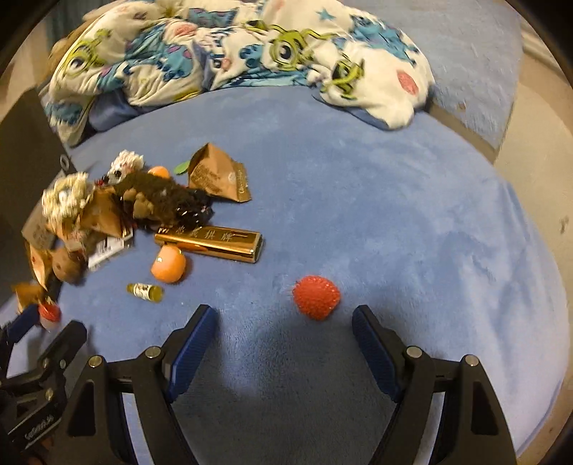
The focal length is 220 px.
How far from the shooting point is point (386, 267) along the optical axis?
12.5cm

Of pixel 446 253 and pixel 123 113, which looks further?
pixel 123 113

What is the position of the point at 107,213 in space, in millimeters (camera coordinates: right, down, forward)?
(-146, -28, 139)

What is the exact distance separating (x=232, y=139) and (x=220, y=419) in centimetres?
27.6

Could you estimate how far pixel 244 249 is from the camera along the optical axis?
0.429ft

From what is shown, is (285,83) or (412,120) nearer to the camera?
(412,120)

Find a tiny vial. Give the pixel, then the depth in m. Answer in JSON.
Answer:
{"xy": [145, 290], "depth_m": 0.117}

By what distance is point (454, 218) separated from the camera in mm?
140

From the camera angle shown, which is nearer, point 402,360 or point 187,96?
point 402,360

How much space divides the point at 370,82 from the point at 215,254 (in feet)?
1.039

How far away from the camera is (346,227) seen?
14.5 cm

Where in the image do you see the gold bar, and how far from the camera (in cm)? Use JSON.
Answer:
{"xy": [210, 241], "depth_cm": 13.6}

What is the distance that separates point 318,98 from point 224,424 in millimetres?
420

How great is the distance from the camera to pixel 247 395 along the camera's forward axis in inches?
3.57

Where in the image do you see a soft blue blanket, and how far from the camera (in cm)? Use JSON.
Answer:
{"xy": [394, 214], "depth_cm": 14.8}

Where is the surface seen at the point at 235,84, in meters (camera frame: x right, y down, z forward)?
(-0.124, -0.431, 0.458)

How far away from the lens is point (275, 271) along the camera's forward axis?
13.1cm

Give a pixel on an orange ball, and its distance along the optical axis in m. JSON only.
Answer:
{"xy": [168, 266], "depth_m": 0.120}

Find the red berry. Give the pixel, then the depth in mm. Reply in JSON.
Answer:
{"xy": [317, 297], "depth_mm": 108}

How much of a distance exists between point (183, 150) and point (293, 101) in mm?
210

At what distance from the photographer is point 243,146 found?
229mm

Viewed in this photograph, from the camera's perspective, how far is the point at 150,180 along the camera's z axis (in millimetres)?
136
